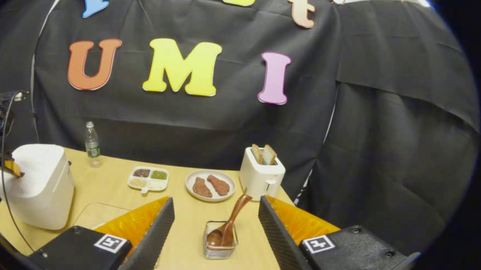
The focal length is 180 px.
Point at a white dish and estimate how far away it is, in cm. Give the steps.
Pixel: (201, 173)
Opposite edges: (185, 185), (235, 185)
Size in pixels = 235 - 185 = 50 px
True size ≈ 20.5 cm
Distance from the camera = focal length × true size / size in pixels = 180 × 20.5 / 50 = 73.8 cm
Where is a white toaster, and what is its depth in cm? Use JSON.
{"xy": [260, 176], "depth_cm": 58.4}
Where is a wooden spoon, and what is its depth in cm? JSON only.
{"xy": [221, 238], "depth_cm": 35.3}
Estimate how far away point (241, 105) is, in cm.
89.2
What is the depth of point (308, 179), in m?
1.090
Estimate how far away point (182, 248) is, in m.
0.375
